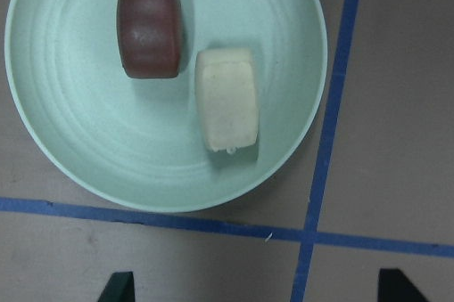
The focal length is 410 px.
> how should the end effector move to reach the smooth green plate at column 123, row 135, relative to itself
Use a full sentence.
The TCP reaches the smooth green plate at column 123, row 135 after a tool-frame translation of 81mm left, 42mm up and 131mm forward.
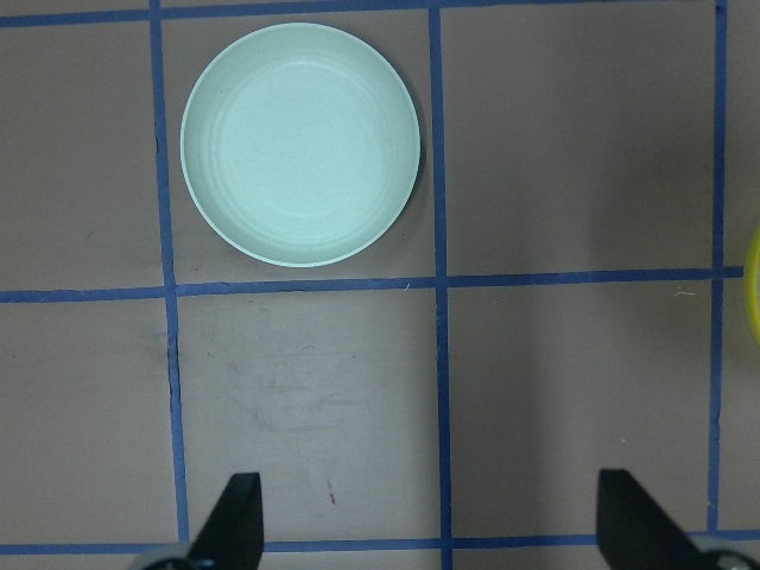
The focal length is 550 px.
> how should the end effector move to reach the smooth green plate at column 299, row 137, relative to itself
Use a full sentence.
The TCP reaches the smooth green plate at column 299, row 137 after a tool-frame translation of 85mm left, 153mm up and 334mm forward.
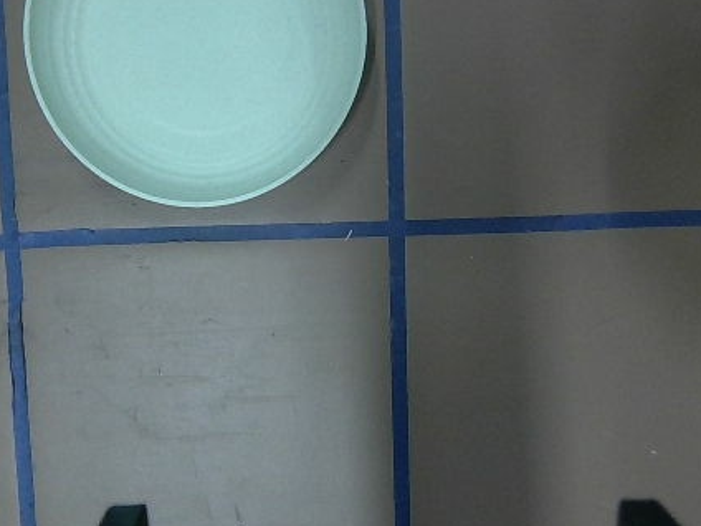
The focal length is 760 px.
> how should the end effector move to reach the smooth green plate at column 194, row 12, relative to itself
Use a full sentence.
The TCP reaches the smooth green plate at column 194, row 12 after a tool-frame translation of 88mm left, 166mm up and 324mm forward.
